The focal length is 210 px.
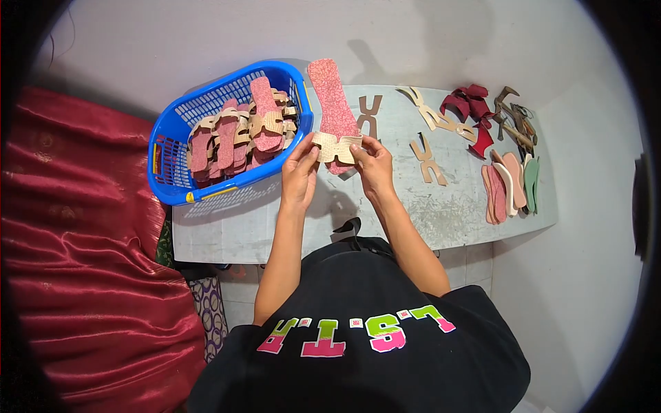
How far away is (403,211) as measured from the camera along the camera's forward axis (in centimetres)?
38.5

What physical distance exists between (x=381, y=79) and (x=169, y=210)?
1.07 metres

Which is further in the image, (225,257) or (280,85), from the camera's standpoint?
(225,257)

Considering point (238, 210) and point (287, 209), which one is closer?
point (287, 209)

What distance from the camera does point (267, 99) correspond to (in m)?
0.53

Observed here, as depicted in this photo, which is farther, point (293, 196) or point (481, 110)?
point (481, 110)

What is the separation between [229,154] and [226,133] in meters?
0.08

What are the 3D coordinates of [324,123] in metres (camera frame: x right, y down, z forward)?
(0.001, -0.170, 0.408)

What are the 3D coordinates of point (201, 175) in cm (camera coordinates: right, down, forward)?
(-43.4, -11.4, 64.9)

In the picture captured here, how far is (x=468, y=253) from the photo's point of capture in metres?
1.34

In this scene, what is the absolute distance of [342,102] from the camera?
0.39 m

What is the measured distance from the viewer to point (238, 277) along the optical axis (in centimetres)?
147.7

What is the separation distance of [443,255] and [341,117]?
1391 mm

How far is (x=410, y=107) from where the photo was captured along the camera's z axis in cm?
75.0

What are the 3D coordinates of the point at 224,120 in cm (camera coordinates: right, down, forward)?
(-32.6, -28.4, 59.8)

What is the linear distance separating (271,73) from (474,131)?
85.5 cm

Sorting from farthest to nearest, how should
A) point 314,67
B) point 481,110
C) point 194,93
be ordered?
point 481,110, point 194,93, point 314,67

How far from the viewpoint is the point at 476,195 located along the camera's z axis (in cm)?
69.7

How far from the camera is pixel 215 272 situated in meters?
1.27

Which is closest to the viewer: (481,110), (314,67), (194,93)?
(314,67)

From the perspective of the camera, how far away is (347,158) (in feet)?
1.40

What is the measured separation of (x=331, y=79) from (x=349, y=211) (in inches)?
17.57

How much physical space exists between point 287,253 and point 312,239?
0.32 meters
